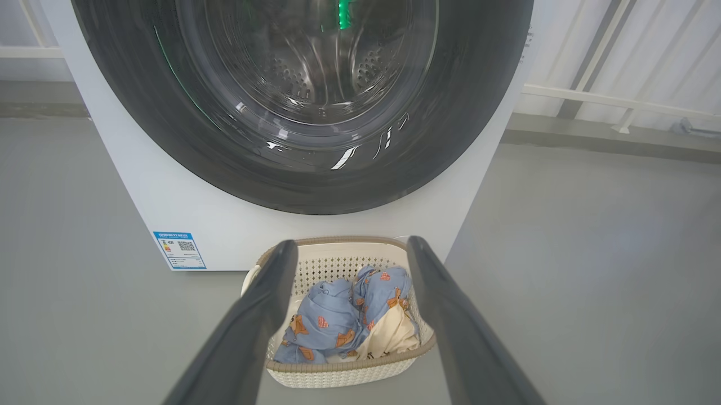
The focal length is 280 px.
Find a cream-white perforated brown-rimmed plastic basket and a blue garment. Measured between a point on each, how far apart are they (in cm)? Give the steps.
Cream-white perforated brown-rimmed plastic basket: pixel (331, 256), depth ≈ 52.6 cm
Blue garment: pixel (326, 332), depth ≈ 44.0 cm
Difference in the image plane ≈ 10.2 cm
Depth difference = 52.6 - 44.0 = 8.6 cm
Straight-line distance = √(difference in the image plane² + depth difference²) = √(10.2² + 8.6²) = 13.3 cm
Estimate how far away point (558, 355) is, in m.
0.497
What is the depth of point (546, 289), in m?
0.615
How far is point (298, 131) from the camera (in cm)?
41.4
